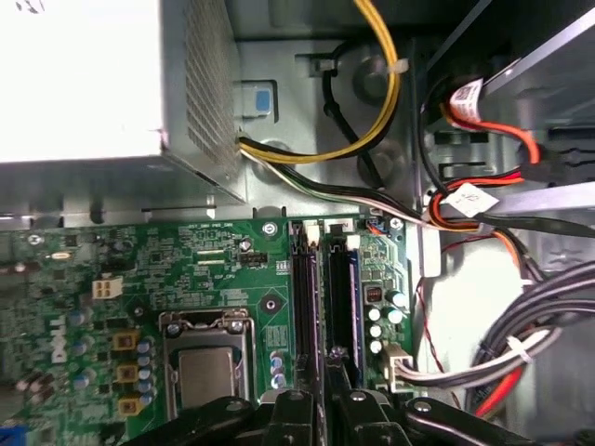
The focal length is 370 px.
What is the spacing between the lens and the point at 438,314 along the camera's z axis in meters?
0.23

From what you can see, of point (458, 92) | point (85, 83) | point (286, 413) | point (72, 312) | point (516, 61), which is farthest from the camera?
point (72, 312)

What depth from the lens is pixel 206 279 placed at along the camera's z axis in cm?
21.1

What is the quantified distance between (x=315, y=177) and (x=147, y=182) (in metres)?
0.13

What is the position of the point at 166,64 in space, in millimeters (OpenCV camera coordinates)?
(-26, -33, 73)

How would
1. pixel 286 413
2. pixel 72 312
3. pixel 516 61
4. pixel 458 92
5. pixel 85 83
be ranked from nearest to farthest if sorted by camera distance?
pixel 85 83, pixel 286 413, pixel 516 61, pixel 458 92, pixel 72 312

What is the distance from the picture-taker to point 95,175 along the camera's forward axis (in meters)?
0.09

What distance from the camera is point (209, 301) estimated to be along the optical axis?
0.691 feet

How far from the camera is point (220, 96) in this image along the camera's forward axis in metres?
0.14

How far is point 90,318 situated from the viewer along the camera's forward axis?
0.21 meters

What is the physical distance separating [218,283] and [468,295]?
15.6 centimetres

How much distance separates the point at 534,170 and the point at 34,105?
0.16m

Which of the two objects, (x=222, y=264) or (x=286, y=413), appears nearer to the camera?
(x=286, y=413)

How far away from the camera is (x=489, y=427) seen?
8.5cm

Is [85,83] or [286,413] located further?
[286,413]

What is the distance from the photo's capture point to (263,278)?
0.21 m

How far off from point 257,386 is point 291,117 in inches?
6.27

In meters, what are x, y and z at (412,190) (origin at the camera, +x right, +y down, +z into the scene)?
(0.071, -0.023, 0.225)

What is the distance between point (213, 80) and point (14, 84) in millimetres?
68

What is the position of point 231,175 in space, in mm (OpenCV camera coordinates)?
(-28, -23, 161)

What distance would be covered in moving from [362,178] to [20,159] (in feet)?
0.60

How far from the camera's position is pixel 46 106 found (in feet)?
0.23

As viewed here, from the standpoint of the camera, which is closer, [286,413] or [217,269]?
[286,413]
